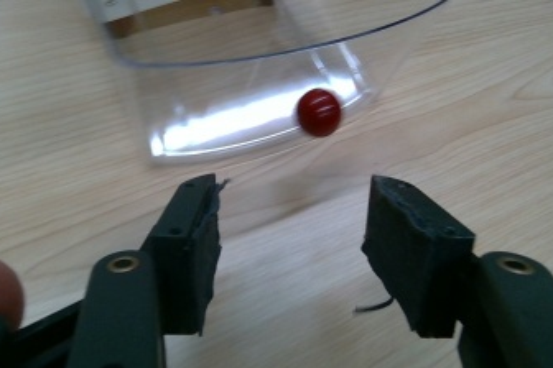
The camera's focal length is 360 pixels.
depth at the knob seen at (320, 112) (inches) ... 5.0
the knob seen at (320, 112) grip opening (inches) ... 0.7
